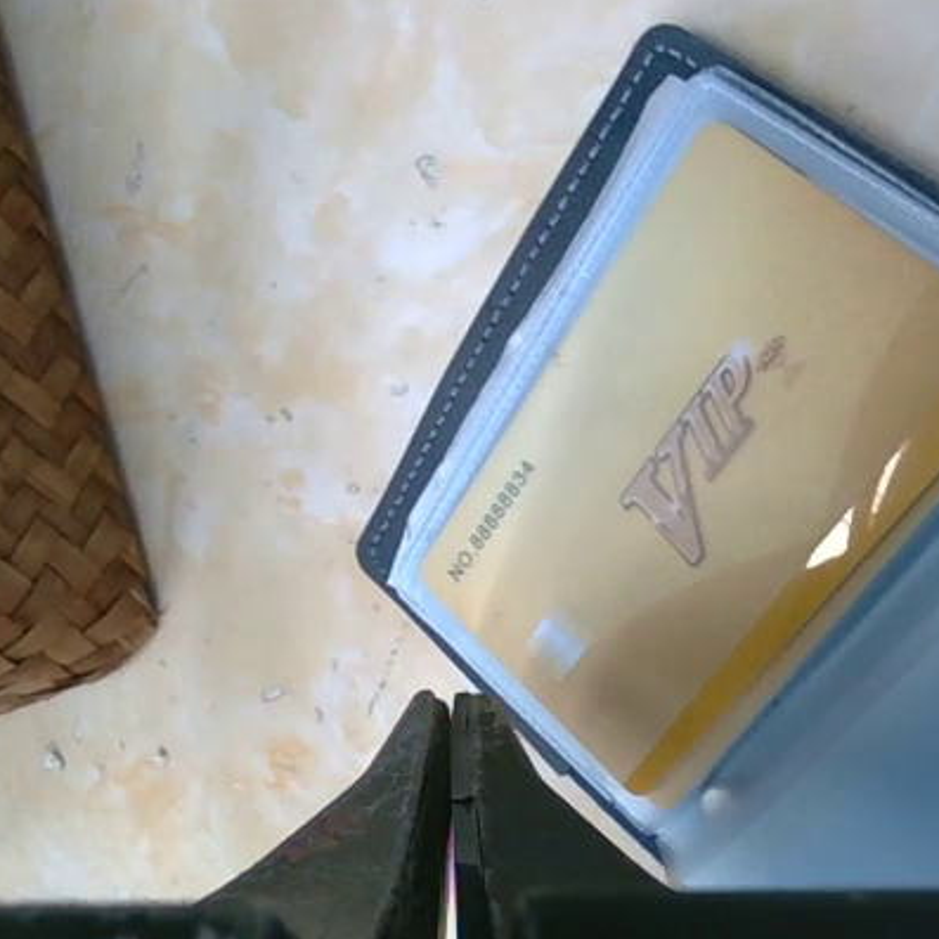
In the picture, is moving to the card holder at [925, 592] from the centre a move towards or away from the right edge?
1) away from 2) towards
Answer:
2
Would a gripper entering from the right border of the photo reach the card holder at [925, 592] sooner than one entering from the left border?
1) no 2) yes
Answer:
2
